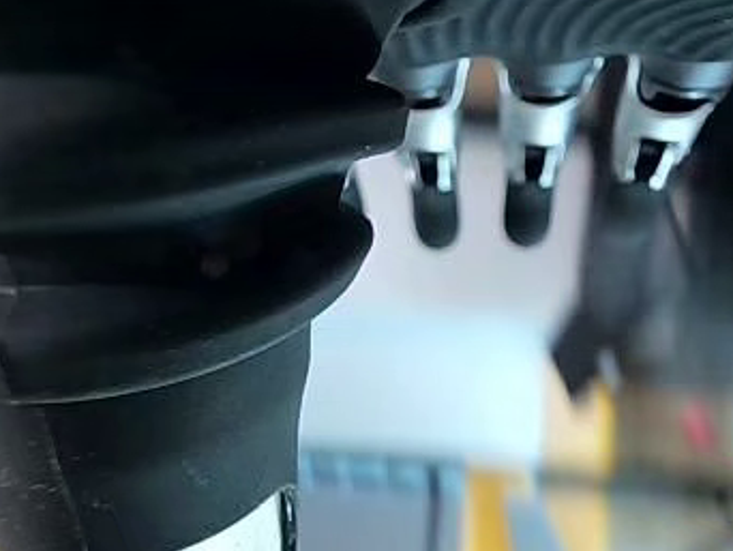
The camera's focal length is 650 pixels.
Q: Judging by depth only, is the point at (504,11) nearer to the viewer than the point at (200,112)? (yes/no)
A: no
Q: Please report the distance between the lens and the point at (144,504).
A: 6.9 cm
Q: Need the farther of the point at (716,88) and the point at (228,369) from the camera.
A: the point at (716,88)
Q: Compute the depth of the point at (121,369) in camera coordinates.
A: 5.9 cm
Q: Give me the depth of the point at (185,541).
A: 7.2 cm
